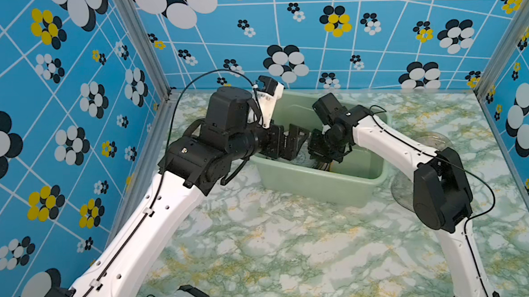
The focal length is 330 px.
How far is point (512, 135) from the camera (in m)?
1.102
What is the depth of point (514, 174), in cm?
106.5
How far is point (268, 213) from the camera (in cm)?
93.0
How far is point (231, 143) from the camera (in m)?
0.540
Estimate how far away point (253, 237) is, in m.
0.890
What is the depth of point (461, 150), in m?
1.062
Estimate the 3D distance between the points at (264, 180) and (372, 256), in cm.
35.8
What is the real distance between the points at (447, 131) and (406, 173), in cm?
57.5
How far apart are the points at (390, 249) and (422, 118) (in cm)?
48.5
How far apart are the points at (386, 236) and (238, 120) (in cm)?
58.3
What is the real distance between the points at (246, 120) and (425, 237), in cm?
62.7
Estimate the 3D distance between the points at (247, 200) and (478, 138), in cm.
77.3
